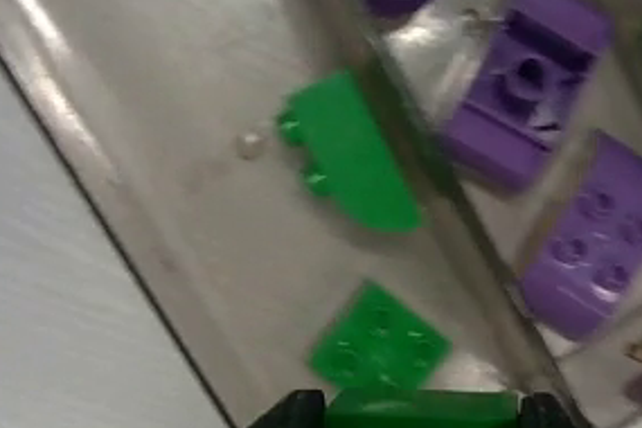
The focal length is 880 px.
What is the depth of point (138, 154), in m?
0.256
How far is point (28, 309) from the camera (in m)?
0.258
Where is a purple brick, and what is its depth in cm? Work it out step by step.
Location: (580, 275)
Opposite edges: (557, 220), (641, 264)
Span in pixels = sqrt((641 - 557)^2 + (264 - 220)^2) = 95 px
Physical span: about 3.0 cm
Distance from the camera = focal length * physical span / span in pixels = 880 * 3.0 / 95 = 27.8 cm
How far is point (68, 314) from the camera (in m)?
0.261
